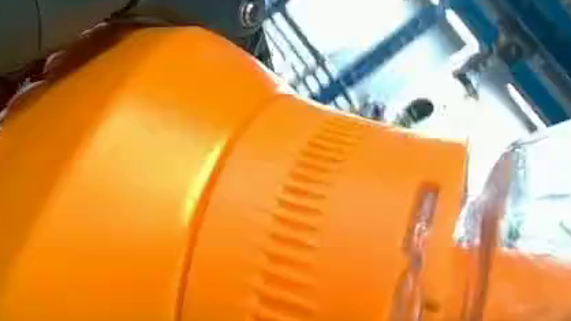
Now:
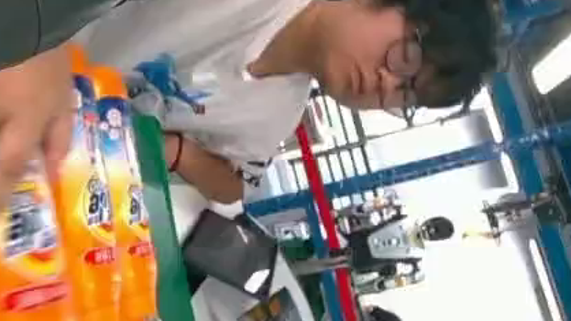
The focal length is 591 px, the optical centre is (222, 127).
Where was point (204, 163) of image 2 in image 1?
hidden
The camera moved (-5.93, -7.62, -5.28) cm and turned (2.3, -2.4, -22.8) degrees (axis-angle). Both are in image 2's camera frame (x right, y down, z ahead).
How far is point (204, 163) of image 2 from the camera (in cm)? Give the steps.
In image 1: hidden, so can't triangulate
Depth ≈ 104.7 cm
